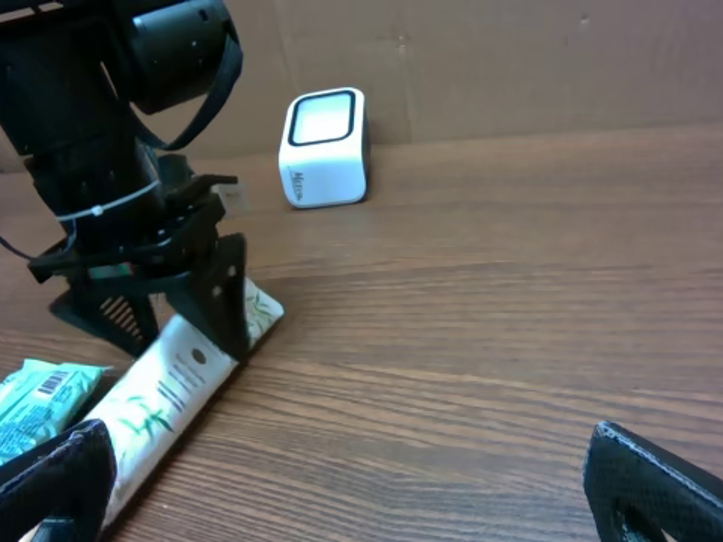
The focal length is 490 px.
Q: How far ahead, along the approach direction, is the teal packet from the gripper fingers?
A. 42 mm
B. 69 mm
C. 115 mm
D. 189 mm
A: D. 189 mm
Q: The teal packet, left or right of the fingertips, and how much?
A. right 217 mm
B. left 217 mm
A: B. left 217 mm
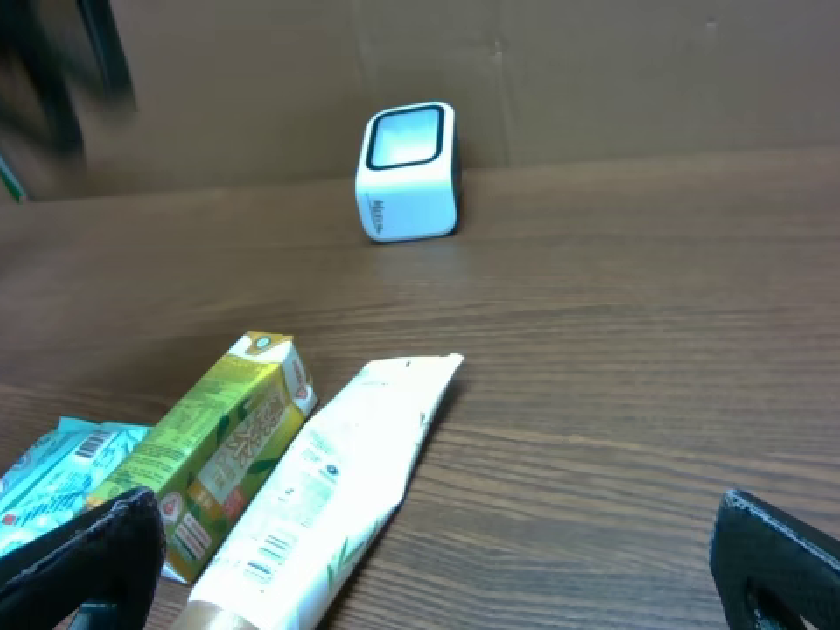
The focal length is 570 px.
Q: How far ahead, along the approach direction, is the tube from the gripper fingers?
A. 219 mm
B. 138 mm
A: B. 138 mm
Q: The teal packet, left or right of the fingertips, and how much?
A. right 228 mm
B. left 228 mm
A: B. left 228 mm
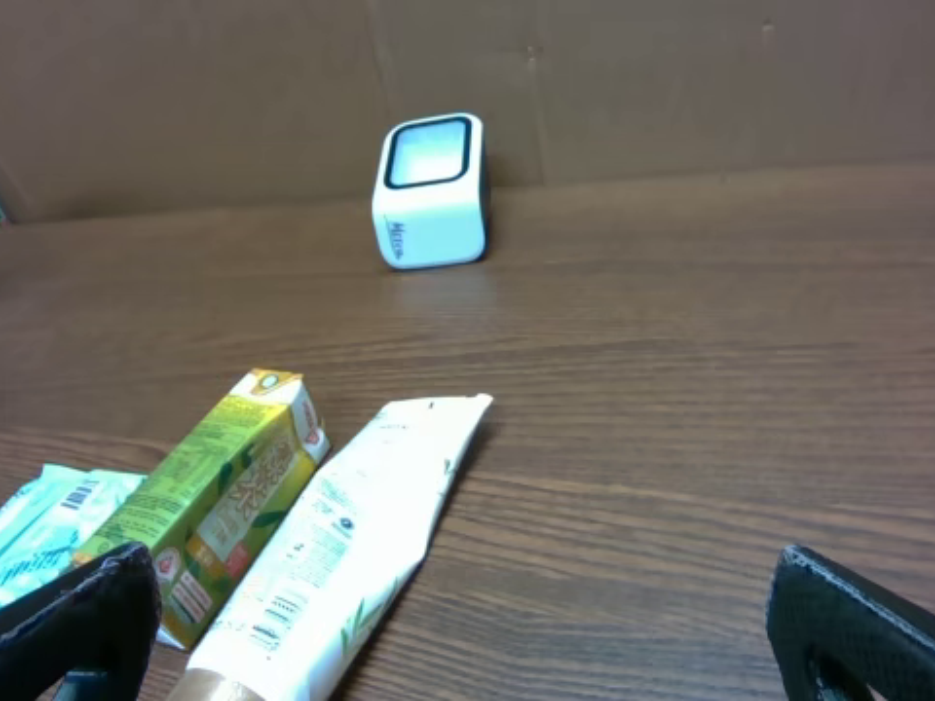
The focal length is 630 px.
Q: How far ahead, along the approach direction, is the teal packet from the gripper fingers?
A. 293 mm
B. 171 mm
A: B. 171 mm
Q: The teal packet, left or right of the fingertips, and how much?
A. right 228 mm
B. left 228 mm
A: B. left 228 mm
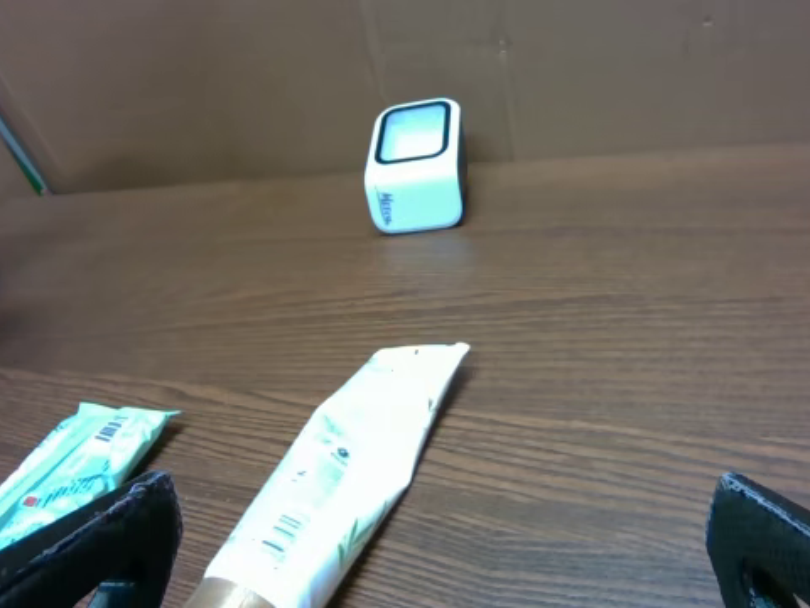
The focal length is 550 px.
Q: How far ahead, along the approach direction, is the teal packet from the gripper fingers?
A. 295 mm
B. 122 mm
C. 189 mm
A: C. 189 mm
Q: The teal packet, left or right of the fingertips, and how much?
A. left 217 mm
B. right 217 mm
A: A. left 217 mm
